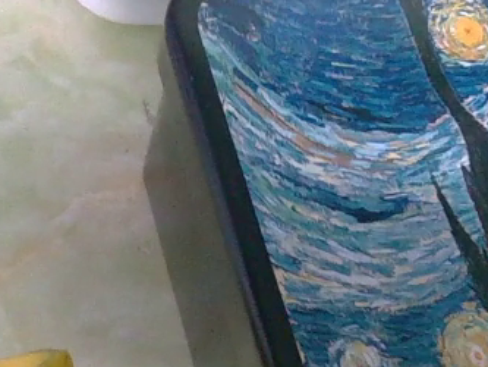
How far forward along the gripper's axis does the painted dark-blue box near [475, 181] sit relative to the gripper's fingertips?
1. 4.6 centimetres
2. 2.5 centimetres
2
How big is the sideways gap from the hand to the painted dark-blue box near [475, 181], and which way?
1. right: 3.5 centimetres
2. left: 3.5 centimetres
1
